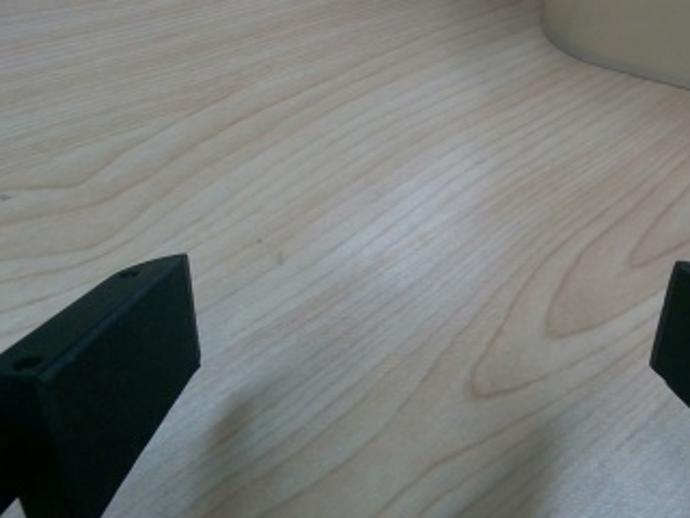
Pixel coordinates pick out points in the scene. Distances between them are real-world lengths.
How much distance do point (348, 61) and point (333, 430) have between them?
0.469ft

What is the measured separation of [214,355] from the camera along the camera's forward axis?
0.384 ft

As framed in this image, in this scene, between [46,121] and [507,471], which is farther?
[46,121]

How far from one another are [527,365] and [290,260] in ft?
0.229

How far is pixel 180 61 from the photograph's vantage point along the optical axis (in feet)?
0.601

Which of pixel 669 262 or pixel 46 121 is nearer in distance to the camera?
pixel 669 262

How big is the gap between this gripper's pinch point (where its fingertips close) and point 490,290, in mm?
29

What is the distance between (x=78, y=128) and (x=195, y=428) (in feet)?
0.363

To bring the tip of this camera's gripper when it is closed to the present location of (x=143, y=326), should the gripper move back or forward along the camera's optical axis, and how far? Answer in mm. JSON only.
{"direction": "back", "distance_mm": 39}

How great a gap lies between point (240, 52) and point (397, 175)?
0.286ft

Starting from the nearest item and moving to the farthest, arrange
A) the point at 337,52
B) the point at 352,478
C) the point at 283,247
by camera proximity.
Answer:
the point at 352,478 < the point at 283,247 < the point at 337,52

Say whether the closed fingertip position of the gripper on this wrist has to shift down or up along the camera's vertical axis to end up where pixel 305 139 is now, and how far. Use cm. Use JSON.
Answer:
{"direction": "up", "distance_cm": 4.8}

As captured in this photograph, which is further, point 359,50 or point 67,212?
point 359,50

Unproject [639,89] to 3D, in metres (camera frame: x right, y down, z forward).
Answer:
(0.124, -0.072, 0.187)

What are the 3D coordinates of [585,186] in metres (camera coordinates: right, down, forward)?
(0.082, -0.025, 0.154)

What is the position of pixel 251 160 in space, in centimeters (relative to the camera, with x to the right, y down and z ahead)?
(-3.0, -3.2, 15.5)

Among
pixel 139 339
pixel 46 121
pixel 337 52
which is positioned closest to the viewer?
pixel 139 339

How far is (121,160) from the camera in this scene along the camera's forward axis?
15.3 centimetres

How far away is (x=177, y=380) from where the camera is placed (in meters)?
0.083

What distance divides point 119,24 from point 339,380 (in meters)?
0.173

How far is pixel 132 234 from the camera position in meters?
0.137

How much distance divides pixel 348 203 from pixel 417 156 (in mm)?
32

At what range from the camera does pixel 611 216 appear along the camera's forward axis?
0.482 feet

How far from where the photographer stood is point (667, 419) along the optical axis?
0.361ft

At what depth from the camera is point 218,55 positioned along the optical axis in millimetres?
187

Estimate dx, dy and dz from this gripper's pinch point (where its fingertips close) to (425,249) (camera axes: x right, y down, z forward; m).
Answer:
(0.005, -0.010, 0.025)

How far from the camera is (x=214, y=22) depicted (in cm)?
20.0
